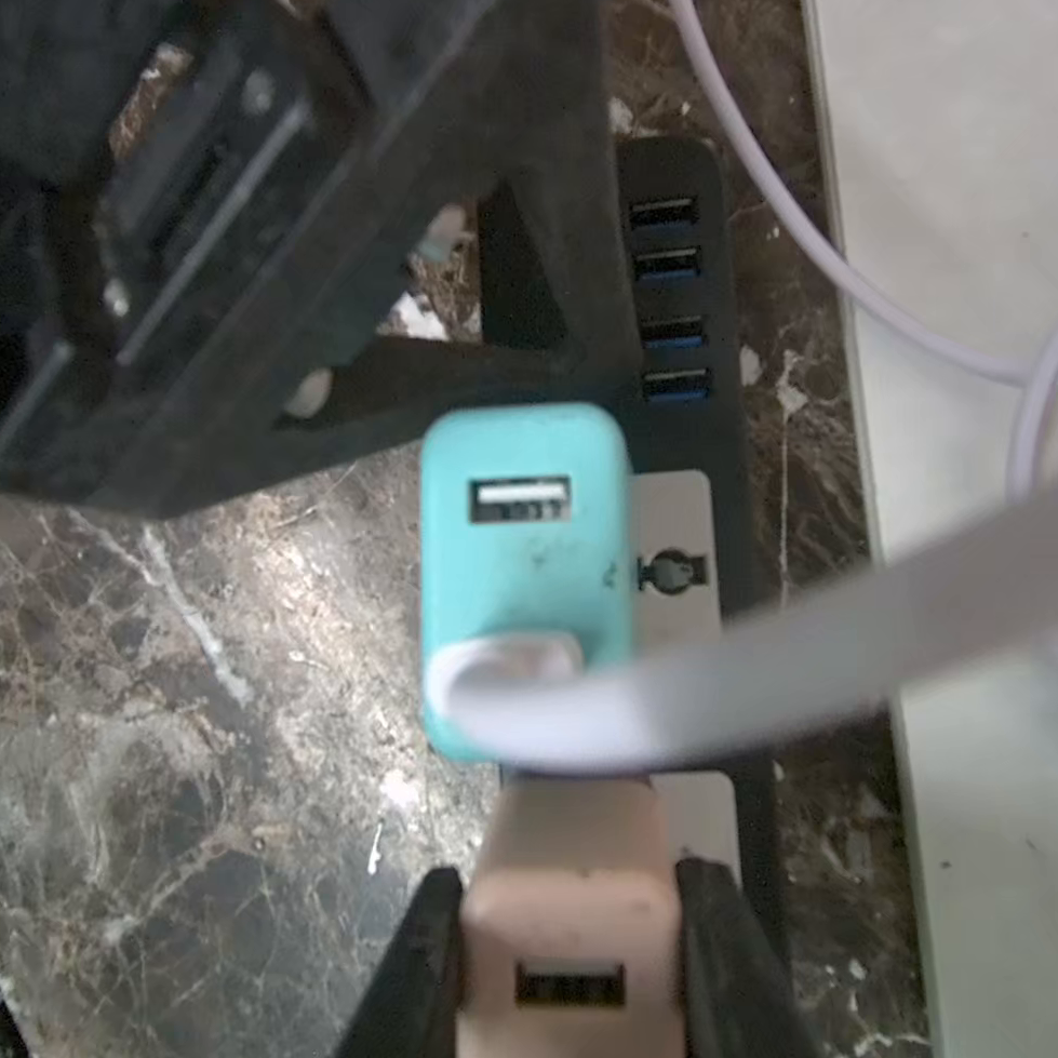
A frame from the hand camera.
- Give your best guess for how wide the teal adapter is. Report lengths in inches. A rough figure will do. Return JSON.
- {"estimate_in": 1}
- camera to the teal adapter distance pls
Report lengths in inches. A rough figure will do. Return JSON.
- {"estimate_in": 4}
